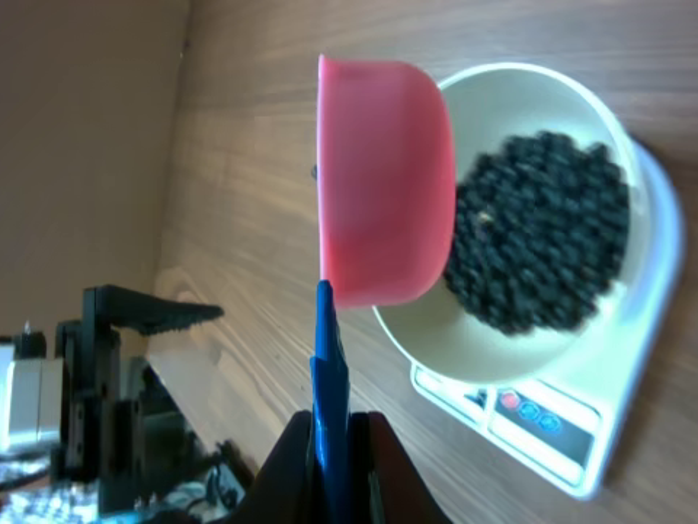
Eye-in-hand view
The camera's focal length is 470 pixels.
Looking from the camera, how much further away is the point at (262, 341) than the point at (615, 433)? No need to be exact.
0.34 meters
Who's farther from the camera here, the point at (47, 184) or the point at (160, 473)?
the point at (47, 184)
Need depth of the point at (633, 469) from the camera. No need to be exact.
0.28 meters
